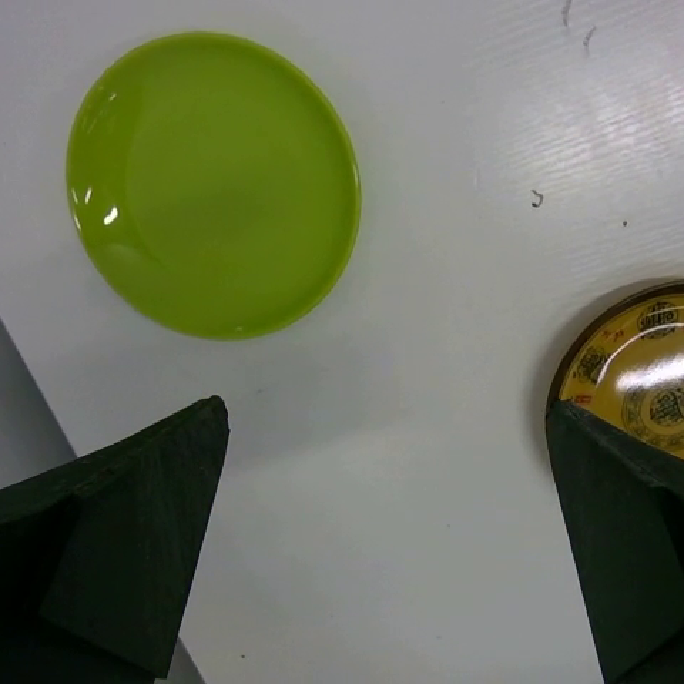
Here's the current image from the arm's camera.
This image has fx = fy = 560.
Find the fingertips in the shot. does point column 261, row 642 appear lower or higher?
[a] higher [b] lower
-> b
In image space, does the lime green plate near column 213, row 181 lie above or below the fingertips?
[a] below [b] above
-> b
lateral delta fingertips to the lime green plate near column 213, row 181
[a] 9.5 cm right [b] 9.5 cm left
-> b
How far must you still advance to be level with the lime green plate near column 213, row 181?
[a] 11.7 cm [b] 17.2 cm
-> b
